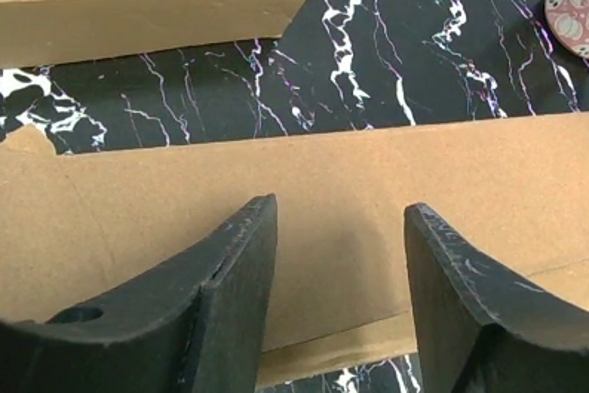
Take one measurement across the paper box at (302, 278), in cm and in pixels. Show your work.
Actual span ~ 6.9 cm
Edge pixels: (296, 136), (307, 374)
Span in pixels = sqrt((307 - 296)**2 + (374 - 136)**2) = 238 px
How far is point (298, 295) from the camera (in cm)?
15.5
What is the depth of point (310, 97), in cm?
41.4
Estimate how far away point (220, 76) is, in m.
0.39
